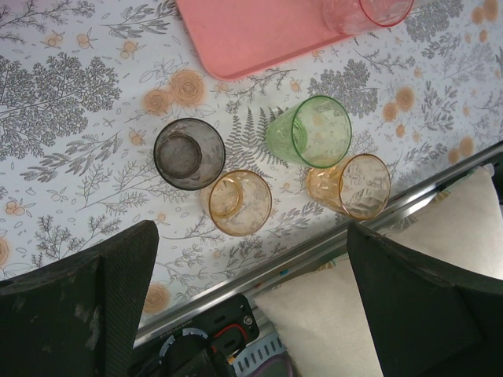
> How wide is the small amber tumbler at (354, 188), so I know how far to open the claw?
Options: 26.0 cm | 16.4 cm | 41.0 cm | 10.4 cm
10.4 cm
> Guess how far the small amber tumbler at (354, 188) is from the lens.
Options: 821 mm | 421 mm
421 mm
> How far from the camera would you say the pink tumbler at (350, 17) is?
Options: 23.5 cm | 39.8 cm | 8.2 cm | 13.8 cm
39.8 cm
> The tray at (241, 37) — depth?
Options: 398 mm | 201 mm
398 mm
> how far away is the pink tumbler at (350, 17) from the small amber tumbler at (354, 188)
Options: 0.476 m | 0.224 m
0.224 m
